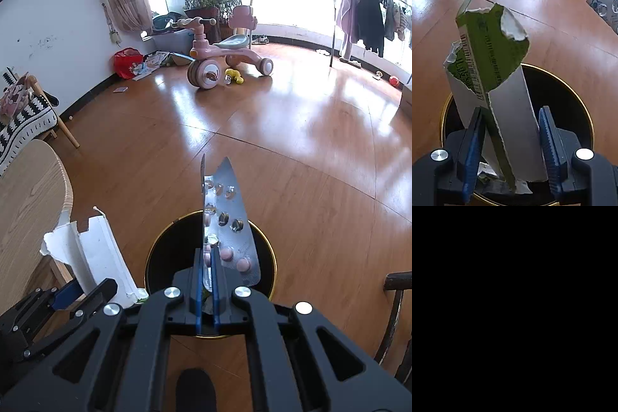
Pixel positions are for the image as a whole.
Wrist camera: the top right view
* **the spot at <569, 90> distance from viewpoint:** 39.0 centimeters
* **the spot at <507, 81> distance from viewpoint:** 10.0 centimeters
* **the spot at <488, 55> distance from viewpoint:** 9.4 centimeters
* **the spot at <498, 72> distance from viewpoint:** 9.7 centimeters
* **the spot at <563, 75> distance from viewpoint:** 74.1 centimeters
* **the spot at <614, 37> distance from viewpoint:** 93.8 centimeters
